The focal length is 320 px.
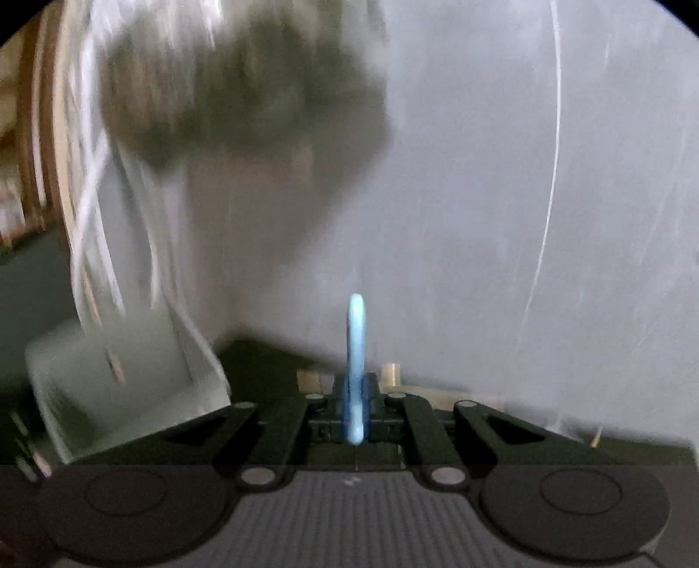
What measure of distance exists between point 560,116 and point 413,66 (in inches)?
6.33

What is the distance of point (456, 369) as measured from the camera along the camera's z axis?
38.3cm

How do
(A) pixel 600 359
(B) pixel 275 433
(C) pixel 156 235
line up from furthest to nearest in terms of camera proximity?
(C) pixel 156 235
(A) pixel 600 359
(B) pixel 275 433

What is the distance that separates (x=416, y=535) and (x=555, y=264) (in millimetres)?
339

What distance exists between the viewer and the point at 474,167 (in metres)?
0.298

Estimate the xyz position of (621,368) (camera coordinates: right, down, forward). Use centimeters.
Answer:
(32.6, 7.9, 29.7)

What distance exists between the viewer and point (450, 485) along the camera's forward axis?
52 mm

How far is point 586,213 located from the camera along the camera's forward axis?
263mm

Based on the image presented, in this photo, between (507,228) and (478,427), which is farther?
(507,228)

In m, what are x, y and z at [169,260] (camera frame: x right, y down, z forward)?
(-0.334, -0.079, 0.513)

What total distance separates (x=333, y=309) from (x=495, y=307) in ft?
0.656

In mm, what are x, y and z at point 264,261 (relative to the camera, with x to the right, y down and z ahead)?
(-128, -59, 441)

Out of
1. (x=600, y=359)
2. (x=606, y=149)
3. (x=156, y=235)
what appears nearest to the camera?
(x=606, y=149)

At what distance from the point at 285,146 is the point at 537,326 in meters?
0.368

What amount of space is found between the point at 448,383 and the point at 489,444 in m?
0.342

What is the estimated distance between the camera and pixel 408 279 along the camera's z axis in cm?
37.1

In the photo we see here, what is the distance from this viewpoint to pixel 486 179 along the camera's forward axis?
11.73 inches

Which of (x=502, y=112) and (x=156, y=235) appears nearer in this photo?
(x=502, y=112)

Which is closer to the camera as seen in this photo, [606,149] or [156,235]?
[606,149]

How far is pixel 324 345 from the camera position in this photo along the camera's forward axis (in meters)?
0.437

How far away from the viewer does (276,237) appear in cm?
41.8

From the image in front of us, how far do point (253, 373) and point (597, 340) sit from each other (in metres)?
0.421

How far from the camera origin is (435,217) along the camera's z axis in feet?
1.096
